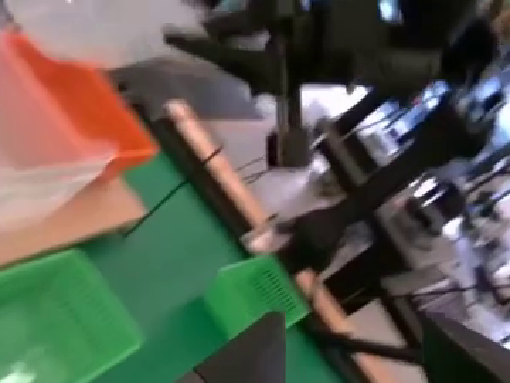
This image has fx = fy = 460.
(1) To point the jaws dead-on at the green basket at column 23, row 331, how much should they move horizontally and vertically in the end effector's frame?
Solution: 27.1 centimeters to the left, 14.4 centimeters down
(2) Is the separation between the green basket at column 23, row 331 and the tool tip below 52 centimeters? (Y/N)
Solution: Y
